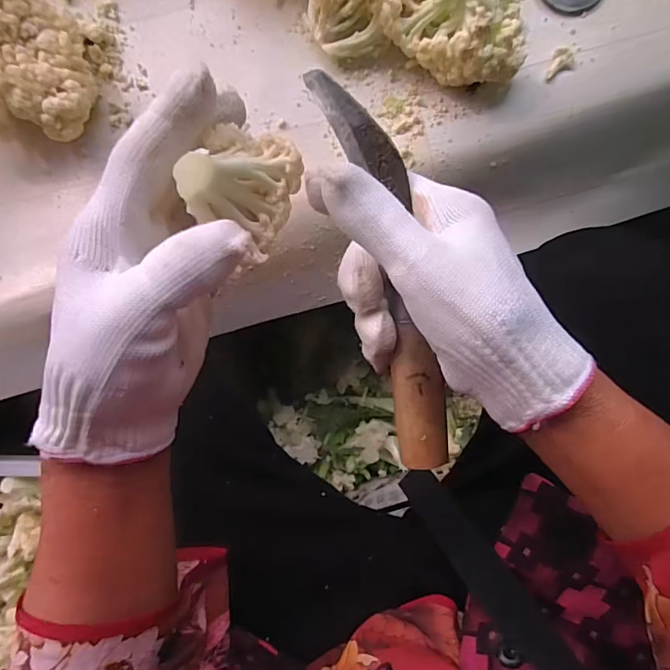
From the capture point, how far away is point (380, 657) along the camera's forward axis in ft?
0.984

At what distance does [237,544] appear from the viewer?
35.3 centimetres

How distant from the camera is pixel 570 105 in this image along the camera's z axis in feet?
1.349

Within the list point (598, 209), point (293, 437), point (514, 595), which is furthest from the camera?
point (293, 437)

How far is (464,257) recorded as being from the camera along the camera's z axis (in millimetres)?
196

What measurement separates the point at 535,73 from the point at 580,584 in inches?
16.11

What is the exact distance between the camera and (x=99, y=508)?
236 mm

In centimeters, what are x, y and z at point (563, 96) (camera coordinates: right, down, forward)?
(19.7, -20.3, 41.1)

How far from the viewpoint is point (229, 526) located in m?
0.357

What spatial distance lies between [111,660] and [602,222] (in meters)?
0.539

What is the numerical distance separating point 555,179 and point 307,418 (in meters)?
0.415

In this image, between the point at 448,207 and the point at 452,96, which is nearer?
the point at 448,207

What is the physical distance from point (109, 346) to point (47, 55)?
0.327 metres

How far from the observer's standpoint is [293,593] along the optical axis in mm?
348

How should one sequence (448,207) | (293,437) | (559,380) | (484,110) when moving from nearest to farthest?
(559,380) < (448,207) < (484,110) < (293,437)

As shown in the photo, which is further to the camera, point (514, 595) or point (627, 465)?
point (514, 595)

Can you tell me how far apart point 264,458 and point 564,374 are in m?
0.288

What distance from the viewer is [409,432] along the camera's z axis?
0.771 ft

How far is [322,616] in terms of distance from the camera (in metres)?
0.344

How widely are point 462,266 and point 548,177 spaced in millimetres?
315

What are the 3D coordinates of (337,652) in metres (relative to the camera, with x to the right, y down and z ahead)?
(0.002, 0.233, 0.329)

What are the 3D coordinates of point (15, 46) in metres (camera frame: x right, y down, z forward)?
(-0.242, -0.217, 0.391)

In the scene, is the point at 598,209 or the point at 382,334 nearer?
the point at 382,334
